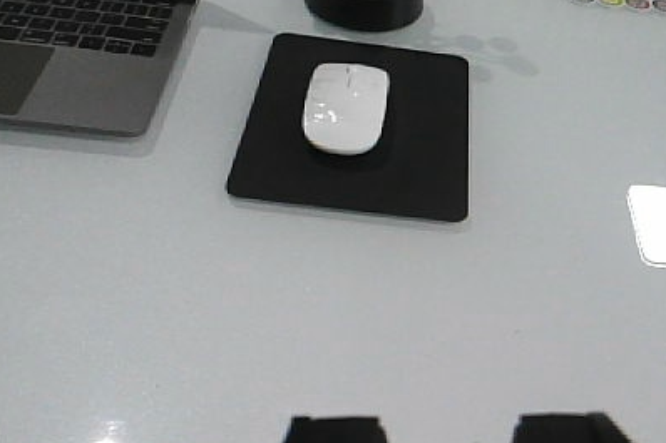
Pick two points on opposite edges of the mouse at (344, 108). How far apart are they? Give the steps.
Actual size ≈ 5.8 cm
Edge pixels: (304, 102), (384, 115)
Apparent size = sqrt((384 - 304)^2 + (115 - 102)^2) = 81 px
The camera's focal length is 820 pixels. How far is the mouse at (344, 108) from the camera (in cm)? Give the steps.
Depth = focal length * actual size / apparent size = 820 * 5.8 / 81 = 58.7 cm
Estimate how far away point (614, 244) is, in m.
0.562
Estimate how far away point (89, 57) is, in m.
0.618
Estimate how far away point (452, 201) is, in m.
0.570
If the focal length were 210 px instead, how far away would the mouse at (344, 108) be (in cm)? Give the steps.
Depth = focal length * actual size / apparent size = 210 * 5.8 / 81 = 15.0 cm
